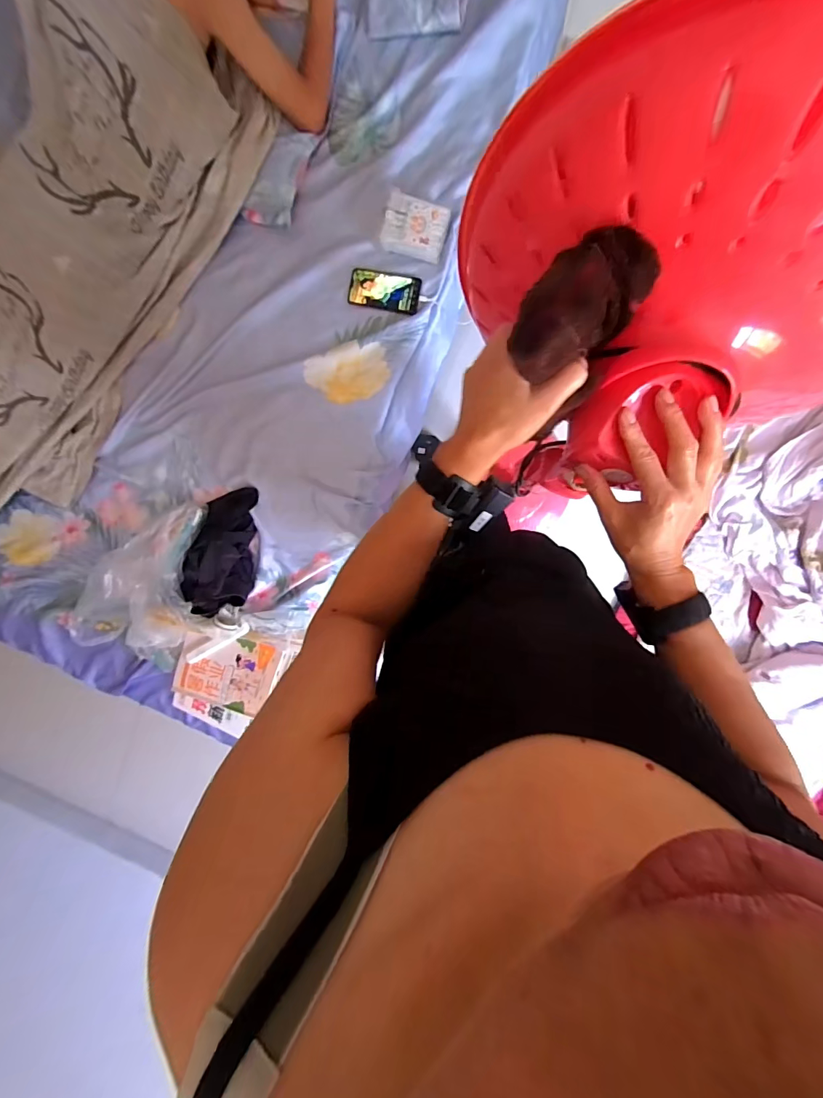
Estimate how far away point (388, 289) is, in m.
0.993
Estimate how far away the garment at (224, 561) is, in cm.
114.4
